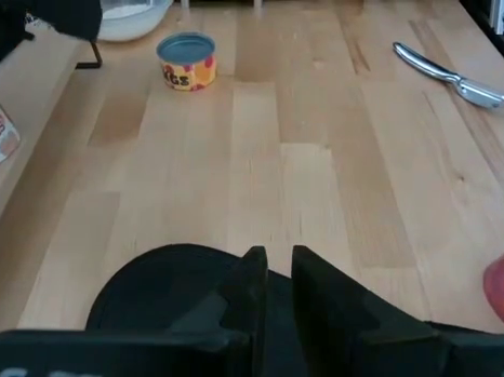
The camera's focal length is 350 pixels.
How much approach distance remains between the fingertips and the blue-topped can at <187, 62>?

~297 mm

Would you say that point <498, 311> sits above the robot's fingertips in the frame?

No

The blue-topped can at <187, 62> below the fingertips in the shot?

No

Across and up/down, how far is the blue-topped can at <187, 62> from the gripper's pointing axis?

Left 71 mm, then up 65 mm

